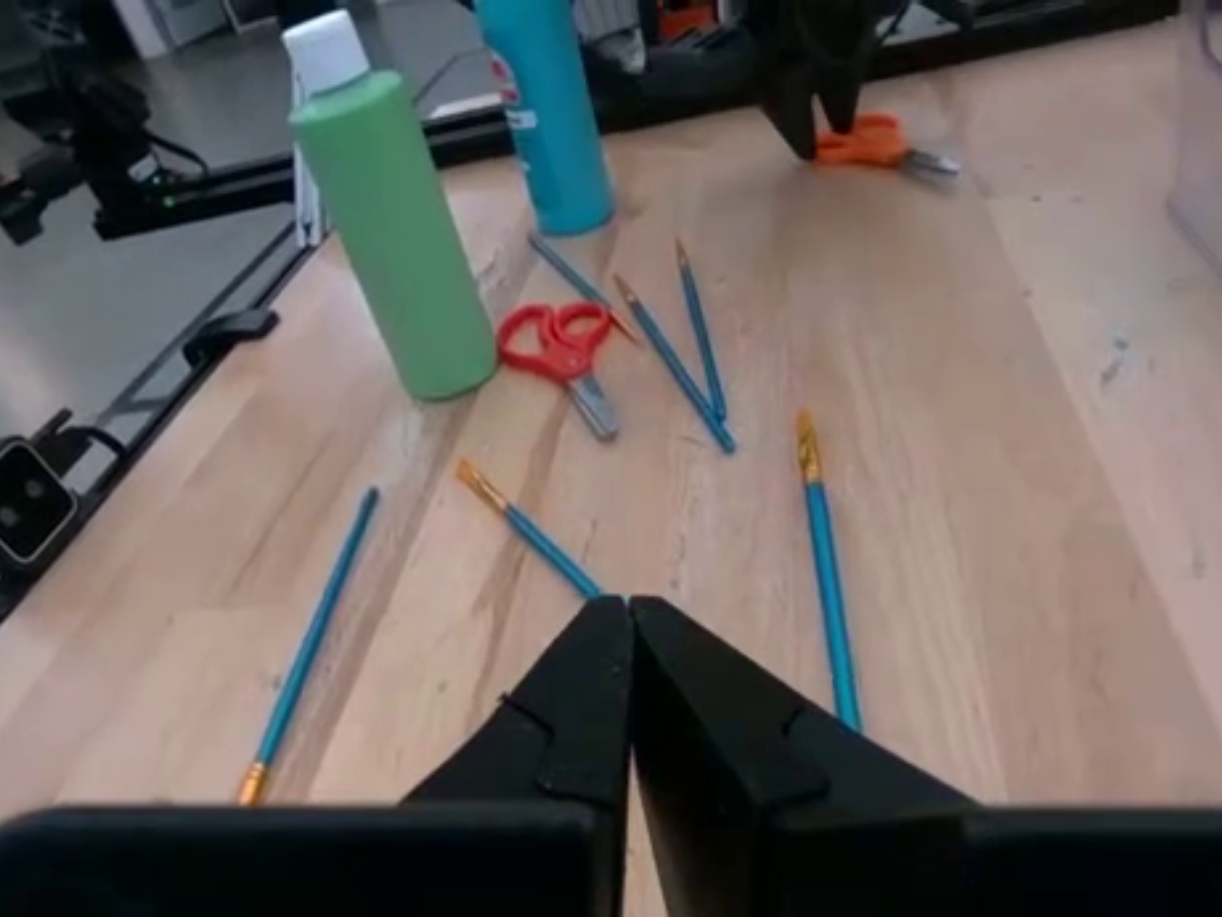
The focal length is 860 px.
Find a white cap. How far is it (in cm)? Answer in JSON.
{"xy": [327, 51], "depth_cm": 32.4}
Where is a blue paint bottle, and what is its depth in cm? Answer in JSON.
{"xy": [555, 64], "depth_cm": 45.7}
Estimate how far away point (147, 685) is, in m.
0.310
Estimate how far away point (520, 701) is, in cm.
7.4
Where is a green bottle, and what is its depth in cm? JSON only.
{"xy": [356, 123], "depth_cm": 33.0}
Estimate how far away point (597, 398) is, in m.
0.366
